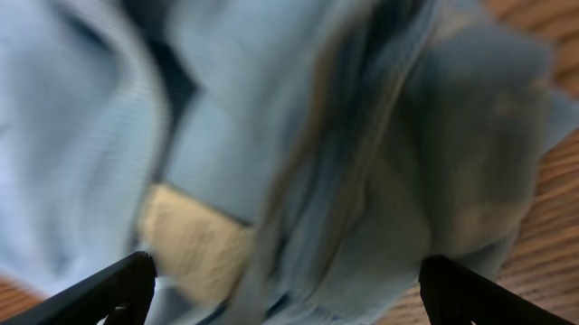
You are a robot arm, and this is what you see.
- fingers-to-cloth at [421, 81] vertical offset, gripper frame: up 0.057 meters
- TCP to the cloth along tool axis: 0.016 meters
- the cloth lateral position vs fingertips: right 0.039 meters
